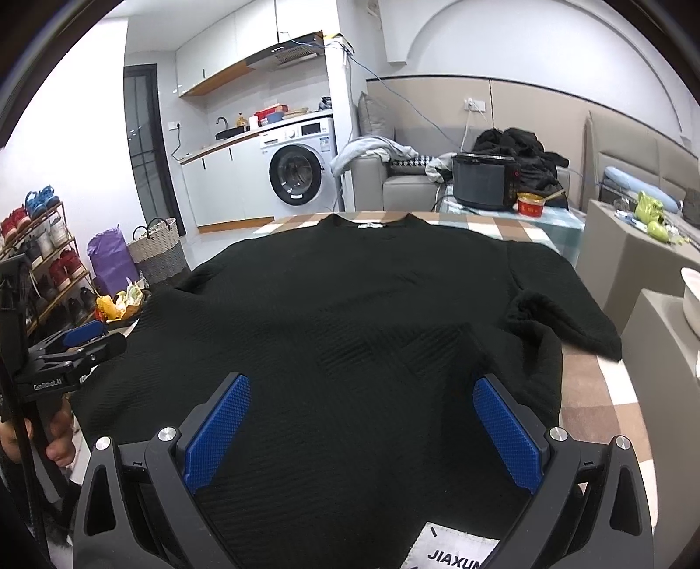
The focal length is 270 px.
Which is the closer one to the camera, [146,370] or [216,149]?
[146,370]

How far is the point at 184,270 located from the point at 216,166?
51.50 inches

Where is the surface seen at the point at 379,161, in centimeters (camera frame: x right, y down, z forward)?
(12.7, -98.4, 170.7)

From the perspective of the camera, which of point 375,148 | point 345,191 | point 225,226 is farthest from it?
point 225,226

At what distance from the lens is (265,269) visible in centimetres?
45.2

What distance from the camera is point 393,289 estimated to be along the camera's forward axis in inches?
13.83

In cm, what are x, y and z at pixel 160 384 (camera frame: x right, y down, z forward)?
(-24.1, 9.9, 24.4)

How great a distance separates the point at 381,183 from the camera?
1.766 meters

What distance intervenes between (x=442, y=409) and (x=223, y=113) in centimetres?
333.3

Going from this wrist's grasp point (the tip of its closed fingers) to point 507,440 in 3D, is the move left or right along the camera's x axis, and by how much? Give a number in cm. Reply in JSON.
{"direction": "right", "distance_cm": 4.9}

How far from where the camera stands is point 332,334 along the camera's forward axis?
10.87 inches

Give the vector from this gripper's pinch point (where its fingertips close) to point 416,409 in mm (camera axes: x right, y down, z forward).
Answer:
(44, 53, 78)

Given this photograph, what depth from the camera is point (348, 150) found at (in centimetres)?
171.3

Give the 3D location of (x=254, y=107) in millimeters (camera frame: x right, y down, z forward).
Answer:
(-1118, -2035, 2097)

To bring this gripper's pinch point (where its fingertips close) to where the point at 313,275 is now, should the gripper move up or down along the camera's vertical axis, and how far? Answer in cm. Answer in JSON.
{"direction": "up", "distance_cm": 7.8}

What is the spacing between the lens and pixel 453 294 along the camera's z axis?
325 mm

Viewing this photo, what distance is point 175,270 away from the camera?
4.714 feet

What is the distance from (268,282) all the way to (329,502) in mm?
336

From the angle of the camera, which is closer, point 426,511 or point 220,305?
point 426,511

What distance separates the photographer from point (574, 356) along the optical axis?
0.735 ft

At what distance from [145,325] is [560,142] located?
2740 mm

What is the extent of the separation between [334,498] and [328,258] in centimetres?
38.0

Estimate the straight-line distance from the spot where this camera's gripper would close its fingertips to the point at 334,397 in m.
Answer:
0.110

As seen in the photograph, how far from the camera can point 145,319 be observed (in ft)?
1.075

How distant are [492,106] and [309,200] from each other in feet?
5.945

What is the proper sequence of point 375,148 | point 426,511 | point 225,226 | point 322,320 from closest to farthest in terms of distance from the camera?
point 426,511 < point 322,320 < point 375,148 < point 225,226

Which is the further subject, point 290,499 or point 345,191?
point 345,191
